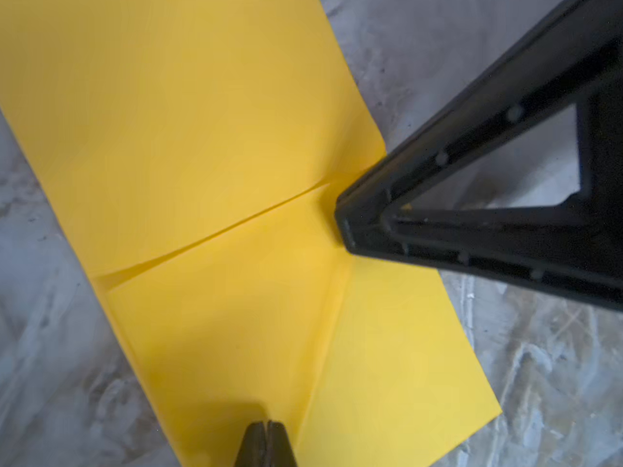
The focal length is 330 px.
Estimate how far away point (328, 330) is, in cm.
10.2
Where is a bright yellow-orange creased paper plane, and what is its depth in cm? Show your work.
Location: (166, 72)
Edge pixels: (84, 267), (372, 121)
Apparent size = sqrt((372 - 84)**2 + (267 - 121)**2) = 323 px
Physical size ~ 9.8 cm
Depth = focal length * physical size / apparent size = 330 * 9.8 / 323 = 10.0 cm
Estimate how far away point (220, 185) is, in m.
0.097
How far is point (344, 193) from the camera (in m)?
0.098
